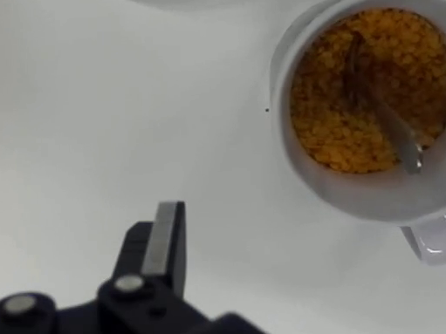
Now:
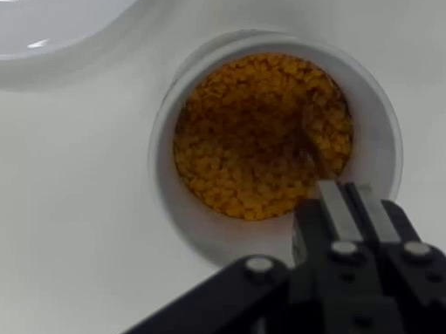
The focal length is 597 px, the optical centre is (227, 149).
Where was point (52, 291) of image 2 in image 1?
[142, 201]
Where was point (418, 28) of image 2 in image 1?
out of view
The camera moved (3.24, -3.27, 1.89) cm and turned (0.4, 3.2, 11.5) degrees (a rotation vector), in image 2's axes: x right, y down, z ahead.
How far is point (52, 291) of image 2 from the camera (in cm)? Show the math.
Match in image 1: (142, 201)
Lens distortion: small
Without the rotation = (142, 201) rotated by (-0.4, -3.2, -11.5) degrees = (120, 225)
Disparity in x = 120 - 52 = 68 px
Pixels from centre = 120 - 227 = -107 px
Depth = (focal length * move right - pixels from centre * move ahead) / disparity = (597 * 3.24 - (-107) * 1.89) / 68 = (1934.28 - (-202.23)) / 68 = 2136.51 / 68 = 31.4 cm
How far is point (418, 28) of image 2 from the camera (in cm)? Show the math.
Match in image 1: out of view, so can't triangulate
Depth by eye ~ 29.8 cm
